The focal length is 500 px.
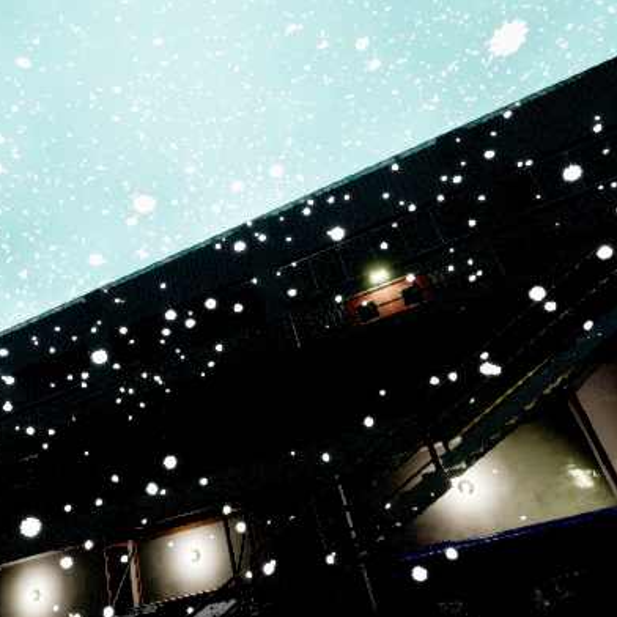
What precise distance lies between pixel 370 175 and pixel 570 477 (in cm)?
1209

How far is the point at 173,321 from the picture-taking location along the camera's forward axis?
20354 millimetres

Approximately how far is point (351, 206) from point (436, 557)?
46.9ft

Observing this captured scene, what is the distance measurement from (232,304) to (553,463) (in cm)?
1186

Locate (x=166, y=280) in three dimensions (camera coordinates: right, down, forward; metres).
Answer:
(-6.20, -1.18, 21.04)

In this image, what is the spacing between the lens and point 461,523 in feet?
49.4

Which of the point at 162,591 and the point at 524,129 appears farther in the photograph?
the point at 524,129

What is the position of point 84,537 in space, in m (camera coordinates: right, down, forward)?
(-7.88, 8.02, 16.45)

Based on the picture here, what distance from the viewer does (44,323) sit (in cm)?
2216

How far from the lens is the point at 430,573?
24.8 feet

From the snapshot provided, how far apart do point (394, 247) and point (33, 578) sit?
18541 mm

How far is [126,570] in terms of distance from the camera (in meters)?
16.2

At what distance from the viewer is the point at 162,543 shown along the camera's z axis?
1703 cm

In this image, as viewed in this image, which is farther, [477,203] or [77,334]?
[77,334]

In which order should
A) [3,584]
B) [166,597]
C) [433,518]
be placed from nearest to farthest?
[433,518] < [166,597] < [3,584]

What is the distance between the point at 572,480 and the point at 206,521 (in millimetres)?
11133

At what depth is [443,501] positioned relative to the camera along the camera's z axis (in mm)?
15372

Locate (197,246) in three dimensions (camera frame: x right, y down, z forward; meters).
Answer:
(-4.79, -2.62, 20.97)

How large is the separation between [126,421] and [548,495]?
12.5m

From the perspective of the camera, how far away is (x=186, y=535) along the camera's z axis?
16.9 m

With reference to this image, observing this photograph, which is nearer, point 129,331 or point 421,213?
point 421,213

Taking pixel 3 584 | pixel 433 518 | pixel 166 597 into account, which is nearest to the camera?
pixel 433 518

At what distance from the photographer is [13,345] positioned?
73.0 feet
